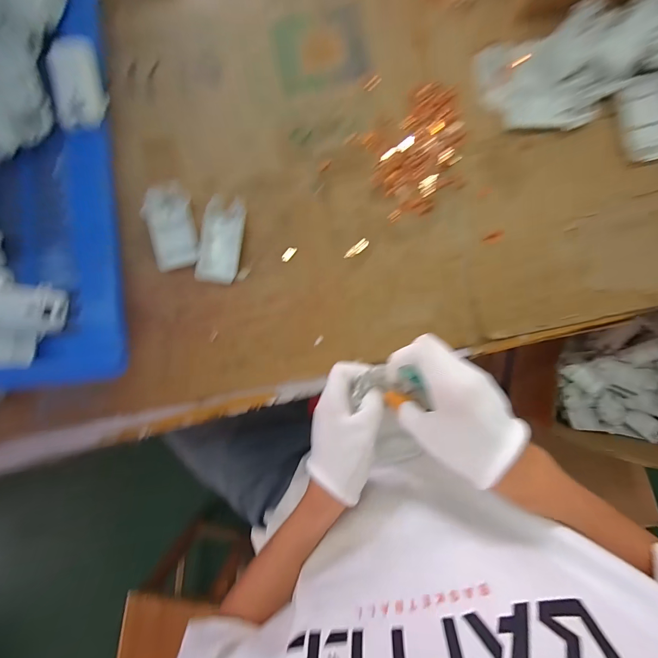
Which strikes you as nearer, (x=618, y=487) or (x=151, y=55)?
(x=151, y=55)

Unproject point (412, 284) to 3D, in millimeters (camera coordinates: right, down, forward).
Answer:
(102, -55, 395)

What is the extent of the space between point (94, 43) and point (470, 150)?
0.45m

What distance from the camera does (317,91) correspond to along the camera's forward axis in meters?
0.40

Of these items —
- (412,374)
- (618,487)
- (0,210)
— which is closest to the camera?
(412,374)

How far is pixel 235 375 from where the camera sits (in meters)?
0.39

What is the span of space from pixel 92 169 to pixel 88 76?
0.10 m

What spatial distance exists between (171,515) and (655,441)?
6.421 ft

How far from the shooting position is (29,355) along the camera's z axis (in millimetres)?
346

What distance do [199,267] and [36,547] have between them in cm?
162.7

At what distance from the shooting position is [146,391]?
387 mm

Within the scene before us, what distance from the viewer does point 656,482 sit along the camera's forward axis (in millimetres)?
1291

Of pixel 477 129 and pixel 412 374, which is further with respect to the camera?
pixel 477 129

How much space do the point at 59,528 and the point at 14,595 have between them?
22.8cm

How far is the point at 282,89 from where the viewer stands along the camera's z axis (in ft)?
1.30

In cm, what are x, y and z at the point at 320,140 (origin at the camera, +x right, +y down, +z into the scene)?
(-1.0, -22.8, 39.2)

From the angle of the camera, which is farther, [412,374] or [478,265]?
[478,265]

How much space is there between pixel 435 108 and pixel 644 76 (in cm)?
23.6

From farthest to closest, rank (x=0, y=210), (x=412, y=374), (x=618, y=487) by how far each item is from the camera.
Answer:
(x=618, y=487)
(x=0, y=210)
(x=412, y=374)

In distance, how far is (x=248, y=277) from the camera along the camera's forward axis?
0.40 metres

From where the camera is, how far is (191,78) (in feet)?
1.33

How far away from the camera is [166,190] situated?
0.39 meters

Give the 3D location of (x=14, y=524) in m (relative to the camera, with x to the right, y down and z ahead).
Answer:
(-1.194, 0.743, 1.231)
